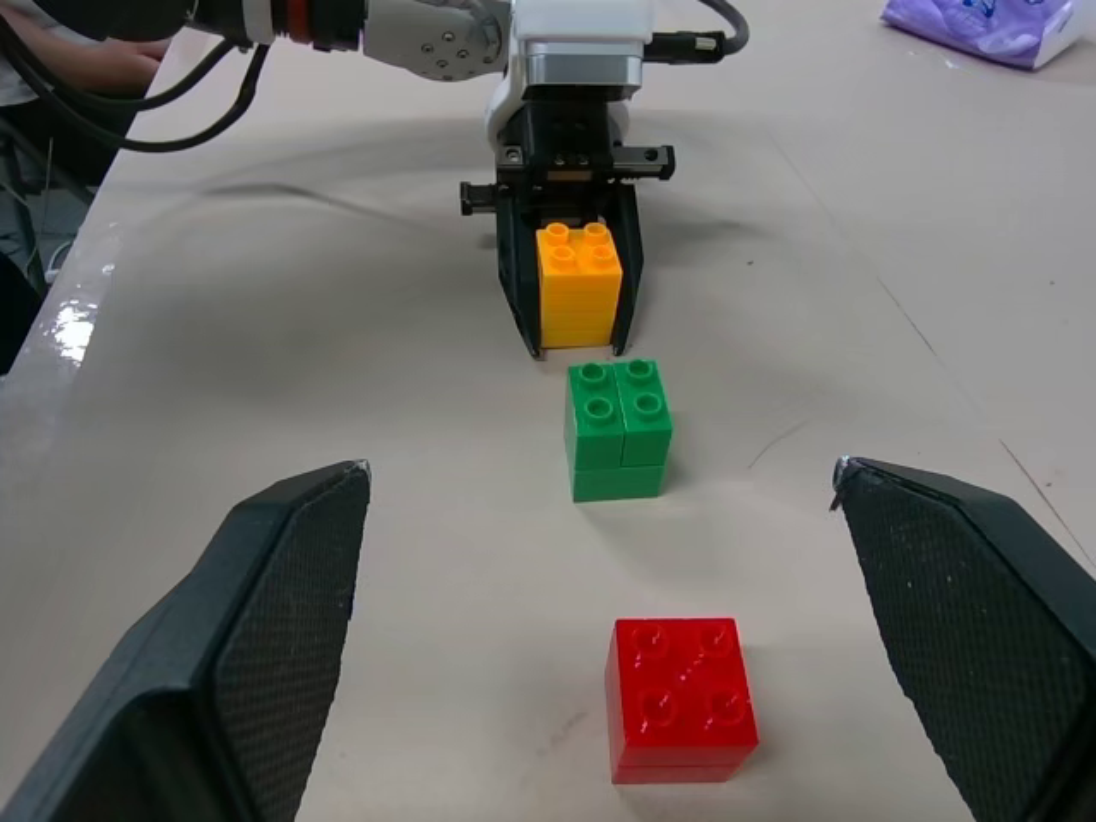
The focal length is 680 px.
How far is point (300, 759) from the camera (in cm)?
7.2
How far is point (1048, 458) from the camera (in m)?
0.24
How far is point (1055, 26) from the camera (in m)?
0.46
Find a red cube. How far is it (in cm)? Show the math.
Pixel: (684, 694)
Opposite edges: (680, 619), (683, 784)
Span in pixels = √((683 − 680)² + (784 − 619)²) = 165 px
Real span ≈ 4.0 cm
Distance = focal length × real span / span in pixels = 680 × 4.0 / 165 = 16.5 cm
